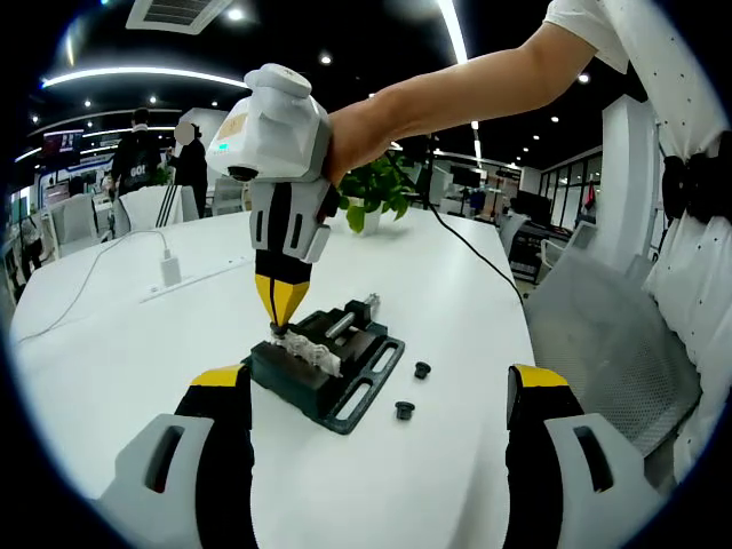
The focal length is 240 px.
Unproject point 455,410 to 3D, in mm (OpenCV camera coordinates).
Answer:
(82, 143, 202)

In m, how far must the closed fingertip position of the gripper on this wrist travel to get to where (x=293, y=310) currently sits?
0.110

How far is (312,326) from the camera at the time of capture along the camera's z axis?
274mm

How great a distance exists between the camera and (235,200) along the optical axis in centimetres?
276.8

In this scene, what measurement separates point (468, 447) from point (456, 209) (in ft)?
17.355

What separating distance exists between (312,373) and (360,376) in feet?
0.219

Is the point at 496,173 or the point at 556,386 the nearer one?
the point at 556,386

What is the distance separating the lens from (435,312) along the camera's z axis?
0.391 m

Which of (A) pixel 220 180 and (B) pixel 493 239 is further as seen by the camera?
(A) pixel 220 180

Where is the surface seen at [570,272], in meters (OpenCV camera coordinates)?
(0.360, 0.010, 0.337)

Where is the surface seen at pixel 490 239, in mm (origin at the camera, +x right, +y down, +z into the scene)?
(572, -136, 1094)

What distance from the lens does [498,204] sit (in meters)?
4.852

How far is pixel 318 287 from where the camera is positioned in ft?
1.399

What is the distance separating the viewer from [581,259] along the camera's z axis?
32.2cm

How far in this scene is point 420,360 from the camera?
273 mm

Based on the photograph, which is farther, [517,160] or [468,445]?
[517,160]

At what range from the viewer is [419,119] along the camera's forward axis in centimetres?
16.9

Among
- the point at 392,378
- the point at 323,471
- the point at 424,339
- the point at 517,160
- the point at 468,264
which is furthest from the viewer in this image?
the point at 517,160

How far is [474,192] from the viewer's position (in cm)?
483.5

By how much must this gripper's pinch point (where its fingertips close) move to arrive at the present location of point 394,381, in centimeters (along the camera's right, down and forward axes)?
(1.8, 6.4, 12.2)

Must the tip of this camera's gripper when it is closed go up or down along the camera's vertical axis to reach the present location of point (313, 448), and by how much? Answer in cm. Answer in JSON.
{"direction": "down", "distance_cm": 8.7}

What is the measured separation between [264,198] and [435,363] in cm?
25.6

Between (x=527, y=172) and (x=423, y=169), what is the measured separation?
5426 mm

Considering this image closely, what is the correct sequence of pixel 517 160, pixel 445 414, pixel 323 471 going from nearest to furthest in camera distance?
pixel 323 471, pixel 445 414, pixel 517 160

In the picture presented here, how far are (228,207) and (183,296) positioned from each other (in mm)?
2992

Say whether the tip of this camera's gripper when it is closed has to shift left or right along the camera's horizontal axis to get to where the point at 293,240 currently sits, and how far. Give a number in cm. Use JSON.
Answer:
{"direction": "left", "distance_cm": 6.4}
